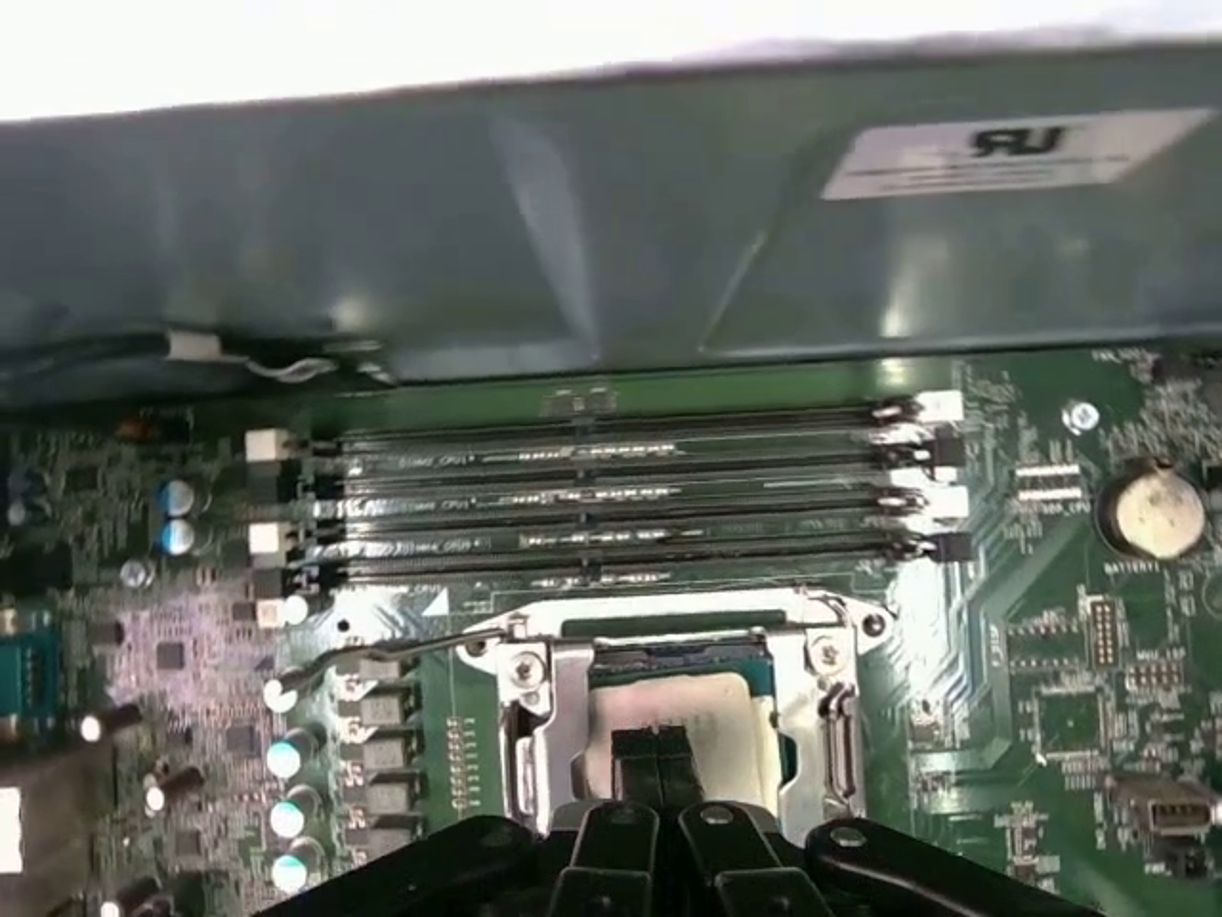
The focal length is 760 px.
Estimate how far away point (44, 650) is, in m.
0.180
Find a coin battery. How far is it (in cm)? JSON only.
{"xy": [1150, 512], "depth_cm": 17.2}
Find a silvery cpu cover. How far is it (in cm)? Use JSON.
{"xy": [531, 734], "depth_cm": 17.3}
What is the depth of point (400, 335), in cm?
14.5
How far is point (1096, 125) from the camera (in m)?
0.065
